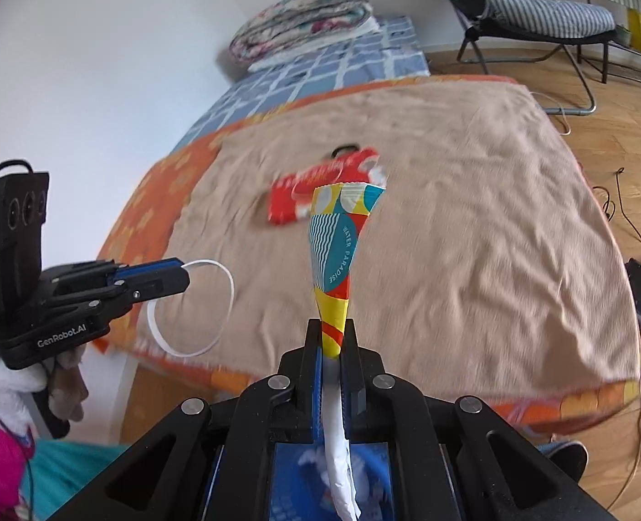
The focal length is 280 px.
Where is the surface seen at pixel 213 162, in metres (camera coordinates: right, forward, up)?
(-0.240, 0.570, 0.217)

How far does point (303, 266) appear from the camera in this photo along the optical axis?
0.31 metres

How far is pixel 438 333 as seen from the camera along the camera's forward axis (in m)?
0.22

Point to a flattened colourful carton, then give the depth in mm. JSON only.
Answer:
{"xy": [336, 249], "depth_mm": 96}

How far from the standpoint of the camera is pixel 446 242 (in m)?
0.26

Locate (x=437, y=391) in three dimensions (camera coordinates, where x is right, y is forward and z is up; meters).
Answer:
(0.095, 0.199, -0.108)

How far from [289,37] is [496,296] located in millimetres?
1404

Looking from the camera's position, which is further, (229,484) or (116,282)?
(116,282)

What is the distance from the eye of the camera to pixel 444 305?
0.23 meters

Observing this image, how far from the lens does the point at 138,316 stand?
41.7 cm

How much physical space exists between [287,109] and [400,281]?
55.3 cm

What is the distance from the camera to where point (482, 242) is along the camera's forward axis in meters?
0.24

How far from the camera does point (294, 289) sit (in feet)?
0.98

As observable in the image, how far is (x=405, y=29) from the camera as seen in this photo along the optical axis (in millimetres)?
873

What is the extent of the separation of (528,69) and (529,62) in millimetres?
129

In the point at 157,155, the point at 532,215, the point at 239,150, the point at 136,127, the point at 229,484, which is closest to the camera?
the point at 229,484

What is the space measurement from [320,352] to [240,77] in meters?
1.73

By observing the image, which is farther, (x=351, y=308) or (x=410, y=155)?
(x=410, y=155)
